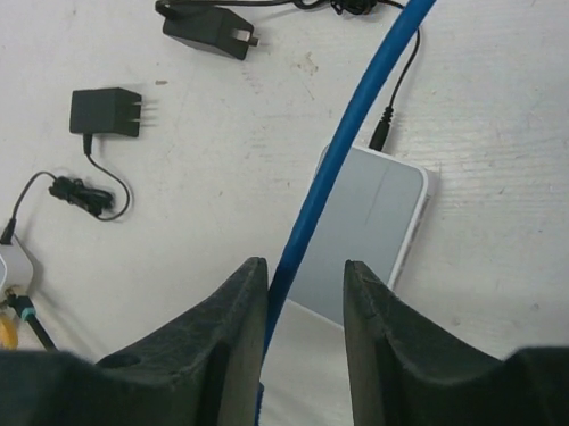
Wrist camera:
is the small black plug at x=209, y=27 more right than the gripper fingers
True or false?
false
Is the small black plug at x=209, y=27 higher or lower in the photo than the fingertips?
higher
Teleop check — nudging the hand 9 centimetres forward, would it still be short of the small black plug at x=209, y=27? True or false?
true
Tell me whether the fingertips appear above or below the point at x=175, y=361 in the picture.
above
